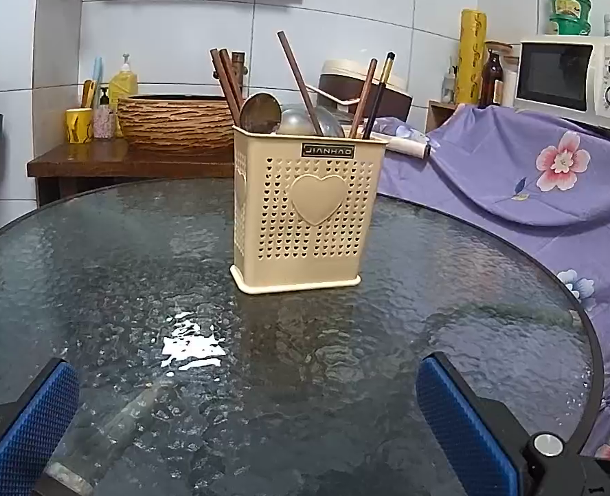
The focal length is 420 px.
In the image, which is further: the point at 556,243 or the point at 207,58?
the point at 207,58

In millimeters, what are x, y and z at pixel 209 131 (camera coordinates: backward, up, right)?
(-987, 287, -229)

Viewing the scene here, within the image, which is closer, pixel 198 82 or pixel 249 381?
pixel 249 381

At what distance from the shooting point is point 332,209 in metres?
0.41

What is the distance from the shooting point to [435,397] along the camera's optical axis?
10.3 centimetres

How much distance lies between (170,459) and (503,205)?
0.94 m

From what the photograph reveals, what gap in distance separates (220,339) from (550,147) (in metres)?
0.97

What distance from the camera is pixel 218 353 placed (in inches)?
12.55

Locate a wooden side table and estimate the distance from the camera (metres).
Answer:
[113, 164], 0.917 metres

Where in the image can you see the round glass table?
(126,311)

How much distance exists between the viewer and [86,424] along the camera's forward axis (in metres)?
0.22

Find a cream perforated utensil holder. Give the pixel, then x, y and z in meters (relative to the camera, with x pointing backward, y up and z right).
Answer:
[305,212], at (-0.395, 0.033, 0.001)

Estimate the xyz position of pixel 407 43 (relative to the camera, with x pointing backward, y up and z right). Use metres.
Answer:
(-1.419, 0.753, 0.402)

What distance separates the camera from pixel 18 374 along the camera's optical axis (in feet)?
0.81

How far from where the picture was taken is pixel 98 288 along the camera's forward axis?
378 mm

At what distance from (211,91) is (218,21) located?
0.813 feet

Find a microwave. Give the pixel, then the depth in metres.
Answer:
(573, 78), 0.922 metres

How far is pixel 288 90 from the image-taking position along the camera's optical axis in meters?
1.39

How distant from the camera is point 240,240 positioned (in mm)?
408

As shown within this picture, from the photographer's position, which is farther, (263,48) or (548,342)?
(263,48)

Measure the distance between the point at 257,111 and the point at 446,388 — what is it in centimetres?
33.8
